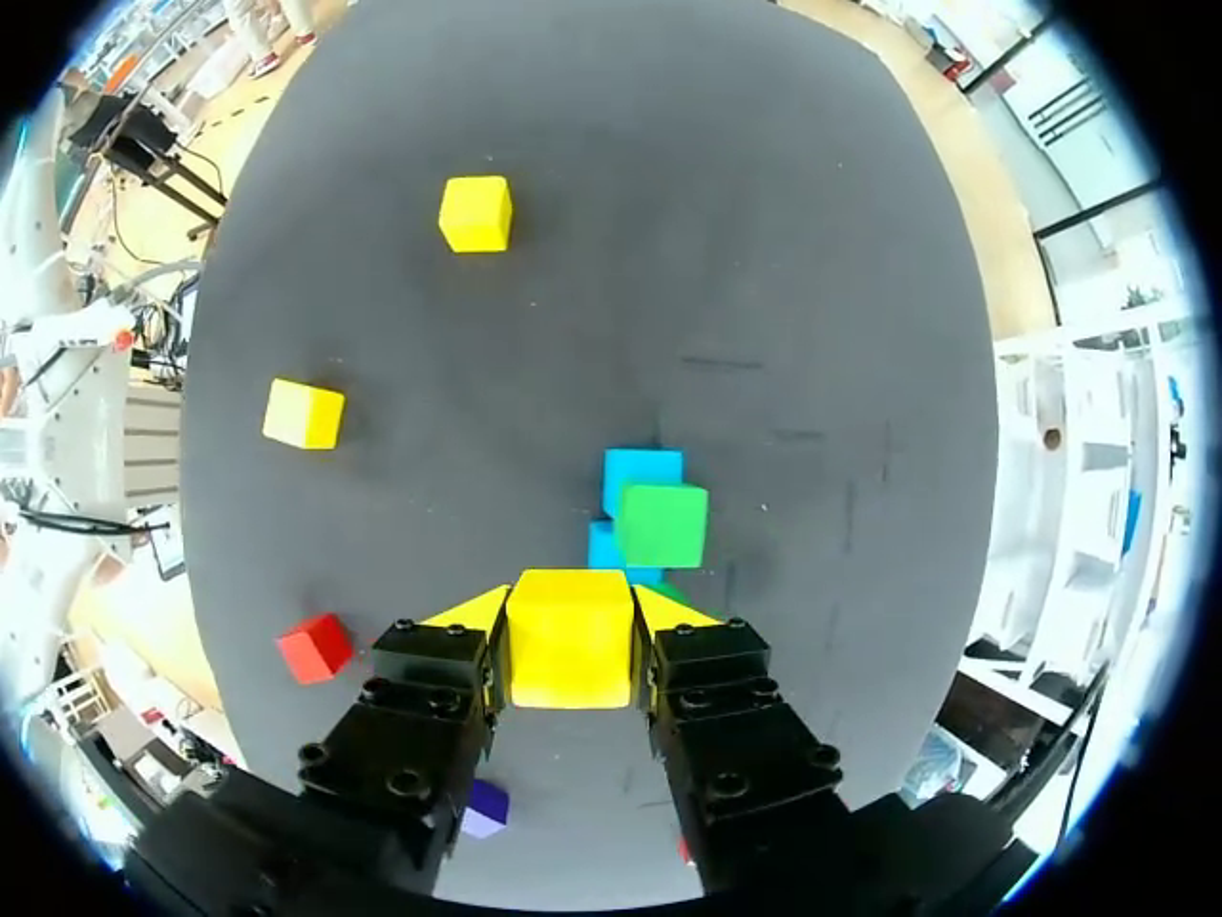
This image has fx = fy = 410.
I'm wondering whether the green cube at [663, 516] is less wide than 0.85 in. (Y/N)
N.

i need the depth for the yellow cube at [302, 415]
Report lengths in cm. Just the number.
16.0

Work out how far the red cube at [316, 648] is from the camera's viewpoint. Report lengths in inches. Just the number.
6.3

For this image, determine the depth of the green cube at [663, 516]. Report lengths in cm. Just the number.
14.0

